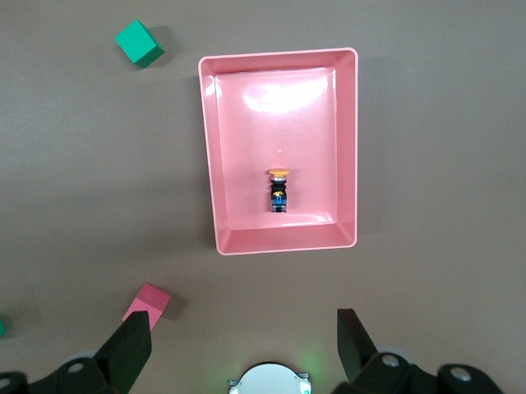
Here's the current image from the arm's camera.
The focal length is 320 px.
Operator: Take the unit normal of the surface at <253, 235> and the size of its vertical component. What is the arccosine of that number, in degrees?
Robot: 86
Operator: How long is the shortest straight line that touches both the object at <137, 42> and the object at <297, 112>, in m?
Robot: 0.084
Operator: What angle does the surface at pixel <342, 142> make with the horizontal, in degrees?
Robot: 85
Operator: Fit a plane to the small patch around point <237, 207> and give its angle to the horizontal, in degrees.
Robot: 0
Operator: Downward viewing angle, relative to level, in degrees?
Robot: 76
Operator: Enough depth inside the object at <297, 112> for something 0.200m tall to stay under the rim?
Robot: no
